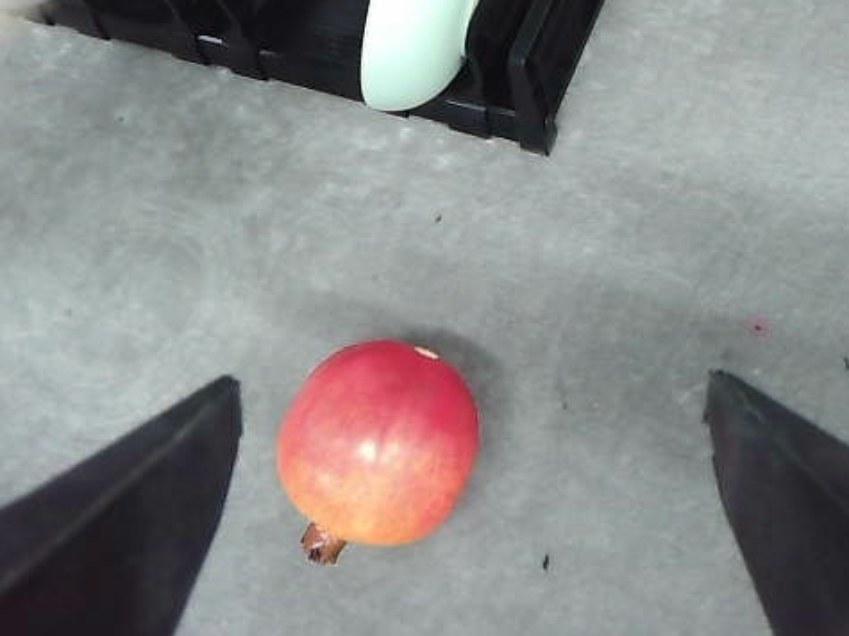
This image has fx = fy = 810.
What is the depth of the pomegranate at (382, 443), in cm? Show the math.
Actual span ≈ 7.9 cm
Edge pixels: (278, 471), (476, 419)
Apparent span = sqrt((476 - 278)^2 + (471 - 419)^2) = 205 px
Depth = focal length * actual span / apparent span = 810 * 7.9 / 205 = 31.2 cm
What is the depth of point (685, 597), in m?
0.317
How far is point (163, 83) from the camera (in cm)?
49.2
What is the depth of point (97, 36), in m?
0.518
